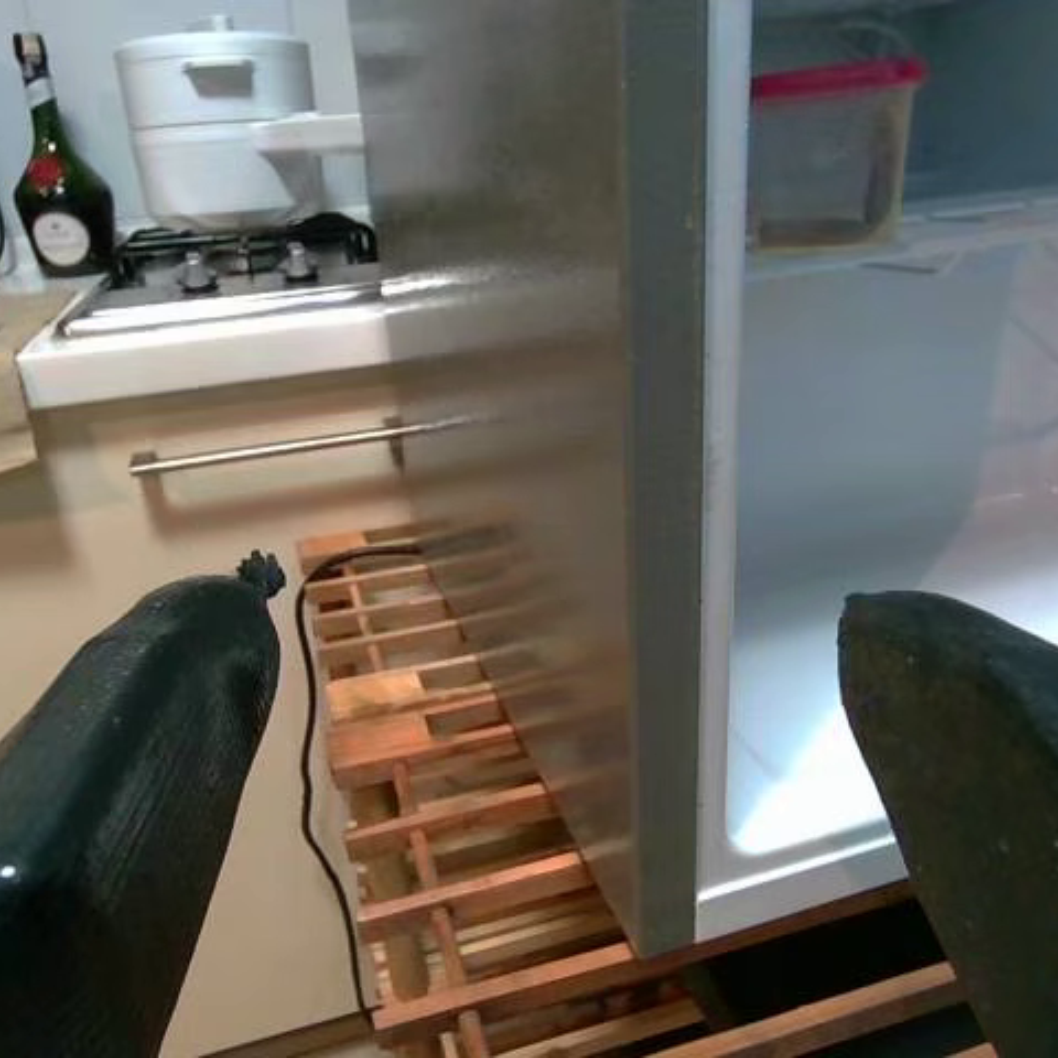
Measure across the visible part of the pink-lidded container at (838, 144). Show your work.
Real span ~ 6.5 cm
Edges: (838, 67), (838, 245)
Apparent span = 245 - 67 = 178 px
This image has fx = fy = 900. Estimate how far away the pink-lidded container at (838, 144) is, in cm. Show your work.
Depth = focal length * real span / apparent span = 900 * 6.5 / 178 = 32.9 cm
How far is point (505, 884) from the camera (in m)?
0.36
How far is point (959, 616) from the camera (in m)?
0.08
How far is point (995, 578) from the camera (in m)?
0.48
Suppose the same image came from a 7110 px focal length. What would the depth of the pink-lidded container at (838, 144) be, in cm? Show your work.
Depth = focal length * real span / apparent span = 7110 * 6.5 / 178 = 259.6 cm
